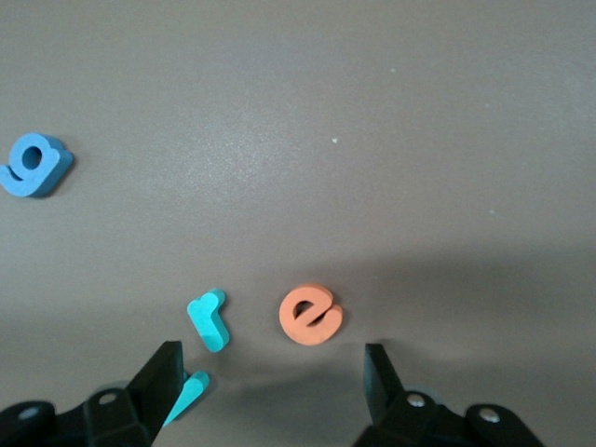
Could you estimate how far the spot at pixel [446, 381] is from the camera?
Answer: It's roughly 0.156 metres from the lens.
How long would a straight line from the spot at pixel [223, 44] to the spot at pixel [147, 23] be?
Answer: Around 0.040 metres, point to point.
I'm wondering how far the spot at pixel [451, 103] is from the spot at pixel [307, 417].
Answer: Estimated: 0.153 metres.
